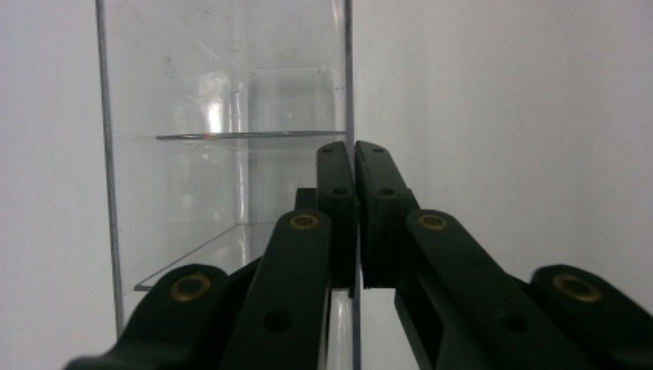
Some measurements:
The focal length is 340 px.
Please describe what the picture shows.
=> The picture shows a black two-fingered gripper in front of a clear plastic unit with shelves, set against a plain, pale background.
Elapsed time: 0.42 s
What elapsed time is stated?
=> The stated elapsed time is 0.42 s.
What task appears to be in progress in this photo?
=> The gripper appears to be positioned near a transparent shelf unit with its fingers closed and nothing visibly held.
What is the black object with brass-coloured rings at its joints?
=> A robotic gripper
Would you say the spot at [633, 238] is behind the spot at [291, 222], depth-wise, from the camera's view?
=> Yes.
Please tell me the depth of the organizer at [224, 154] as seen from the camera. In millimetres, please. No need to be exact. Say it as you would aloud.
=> Two hundred millimetres.
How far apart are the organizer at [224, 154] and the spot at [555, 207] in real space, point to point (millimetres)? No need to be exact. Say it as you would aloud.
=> One hundred ninety-four millimetres.
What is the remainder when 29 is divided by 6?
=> Five
